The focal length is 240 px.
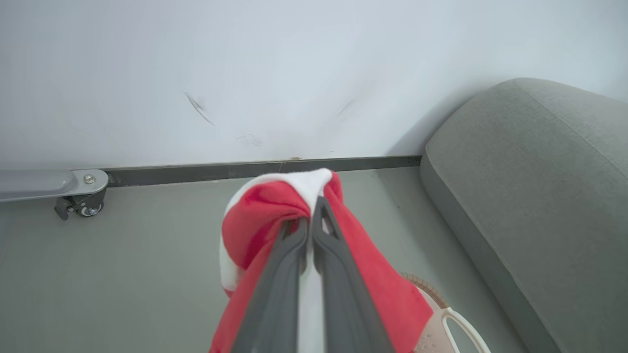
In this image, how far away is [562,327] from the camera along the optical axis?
0.36 meters

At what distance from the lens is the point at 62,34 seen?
247 millimetres

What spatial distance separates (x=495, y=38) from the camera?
428 mm

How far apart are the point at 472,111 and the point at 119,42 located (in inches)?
23.24

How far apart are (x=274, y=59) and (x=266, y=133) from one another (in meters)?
0.14

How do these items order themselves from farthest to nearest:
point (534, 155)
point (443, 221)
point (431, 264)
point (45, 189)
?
point (443, 221)
point (431, 264)
point (534, 155)
point (45, 189)

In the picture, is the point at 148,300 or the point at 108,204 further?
the point at 108,204

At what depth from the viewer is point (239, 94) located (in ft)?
1.24

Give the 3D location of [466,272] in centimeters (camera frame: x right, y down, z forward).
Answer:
(34.6, 23.2, 53.9)

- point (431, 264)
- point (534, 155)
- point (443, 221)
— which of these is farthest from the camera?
point (443, 221)

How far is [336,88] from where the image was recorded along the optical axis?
42.4cm

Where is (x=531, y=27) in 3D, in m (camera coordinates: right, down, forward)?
(0.407, -0.267, 0.428)

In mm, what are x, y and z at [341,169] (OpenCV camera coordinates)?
(71, -2, 622)

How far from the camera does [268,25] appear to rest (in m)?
0.31

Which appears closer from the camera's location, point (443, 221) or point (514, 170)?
point (514, 170)

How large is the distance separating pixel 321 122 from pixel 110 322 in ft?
1.49

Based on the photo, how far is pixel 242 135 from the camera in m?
0.44

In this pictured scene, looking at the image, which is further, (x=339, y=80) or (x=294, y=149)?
(x=294, y=149)

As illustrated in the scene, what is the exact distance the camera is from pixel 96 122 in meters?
0.34

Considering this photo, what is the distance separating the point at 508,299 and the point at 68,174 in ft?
2.60

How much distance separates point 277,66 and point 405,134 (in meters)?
0.37

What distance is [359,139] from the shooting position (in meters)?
0.56

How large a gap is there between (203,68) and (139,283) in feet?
1.09
